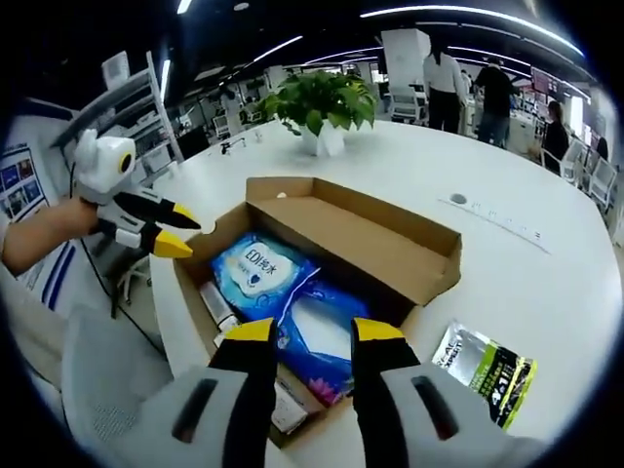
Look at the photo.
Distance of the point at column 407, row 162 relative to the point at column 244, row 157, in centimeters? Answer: 69.6 cm
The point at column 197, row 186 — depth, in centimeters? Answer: 72.8 cm
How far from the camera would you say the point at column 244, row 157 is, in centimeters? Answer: 87.1 cm
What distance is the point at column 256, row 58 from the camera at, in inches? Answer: 172.4 in
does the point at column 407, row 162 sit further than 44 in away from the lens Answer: nope
